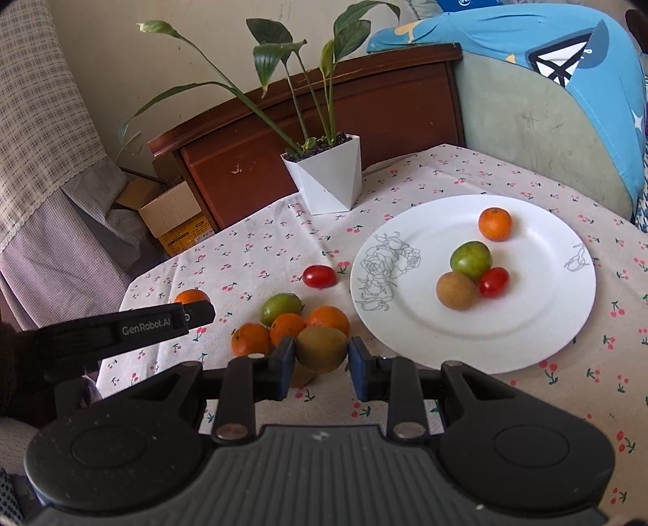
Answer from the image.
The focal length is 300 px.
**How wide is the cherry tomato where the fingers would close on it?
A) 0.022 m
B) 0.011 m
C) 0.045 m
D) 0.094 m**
A)

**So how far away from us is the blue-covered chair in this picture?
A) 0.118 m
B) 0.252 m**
B)

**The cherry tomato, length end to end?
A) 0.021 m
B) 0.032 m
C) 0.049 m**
B)

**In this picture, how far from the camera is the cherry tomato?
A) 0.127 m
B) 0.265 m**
B)

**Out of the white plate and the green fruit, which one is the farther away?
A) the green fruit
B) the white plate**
A)

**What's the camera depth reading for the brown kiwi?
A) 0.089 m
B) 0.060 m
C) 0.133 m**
C)

